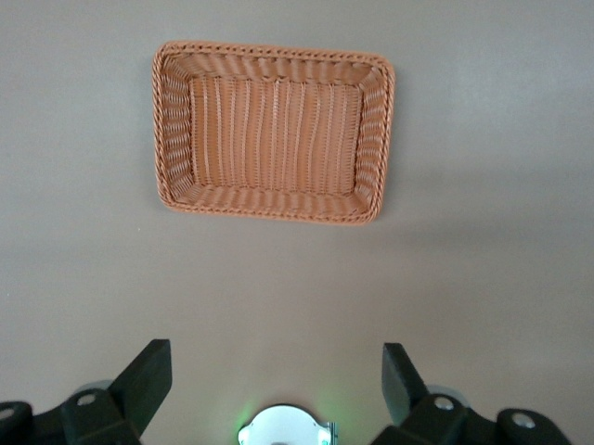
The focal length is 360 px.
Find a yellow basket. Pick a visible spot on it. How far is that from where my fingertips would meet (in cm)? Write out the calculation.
Where the fingertips would meet: at (277, 362), depth ≈ 16.4 cm
Yellow basket: at (271, 132), depth ≈ 57.8 cm
Ahead = object depth - fingertip depth = 57.8 - 16.4 = 41.4 cm
Right of the fingertips ≈ -3.5 cm
Down from the fingertips ≈ -21.4 cm
Straight-line distance = √(ahead² + right² + down²) = √(41.4² + (-3.5)² + (-21.4)²) = 46.7 cm
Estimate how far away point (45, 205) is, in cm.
61.9
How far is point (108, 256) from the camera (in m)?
0.640
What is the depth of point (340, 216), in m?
0.559
